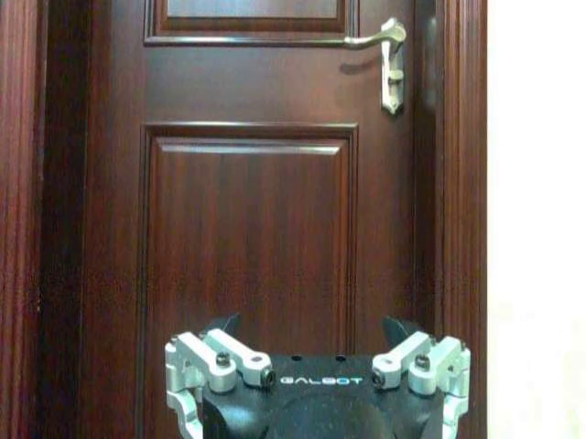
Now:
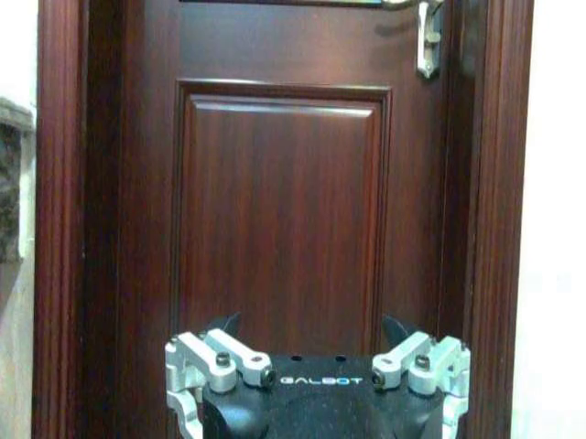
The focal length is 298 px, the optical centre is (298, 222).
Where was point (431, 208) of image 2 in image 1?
[402, 241]
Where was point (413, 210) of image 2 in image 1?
[384, 245]
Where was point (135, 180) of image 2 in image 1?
[100, 226]
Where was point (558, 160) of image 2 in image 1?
[519, 191]
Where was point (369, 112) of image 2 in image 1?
[337, 148]
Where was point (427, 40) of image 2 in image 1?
[390, 78]
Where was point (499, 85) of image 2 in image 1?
[458, 120]
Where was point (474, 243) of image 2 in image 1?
[443, 278]
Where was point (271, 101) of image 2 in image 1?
[239, 142]
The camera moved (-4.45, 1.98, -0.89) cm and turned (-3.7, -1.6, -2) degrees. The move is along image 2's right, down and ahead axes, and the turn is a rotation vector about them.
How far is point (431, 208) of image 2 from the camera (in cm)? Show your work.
In image 1: (402, 241)
Lens distortion: small
With the camera's turn undone = (402, 241) rotated by (3.7, 1.6, 2) degrees = (411, 226)
Parallax in x = 411 − 431 = -20 px
Pixels from centre = 411 − 298 = 113 px
Depth = (focal length × move right − pixels from centre × move ahead) / parallax = (298 × (-4.45) − 113 × (-0.89)) / (-20) = (-1326.1 − (-100.57)) / (-20) = -1225.53 / (-20) = 61.3 cm
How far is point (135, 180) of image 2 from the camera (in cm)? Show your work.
In image 1: (100, 226)
Lens distortion: small, but non-square pixels can throw off triangulation
Estimated depth ≈ 62.8 cm
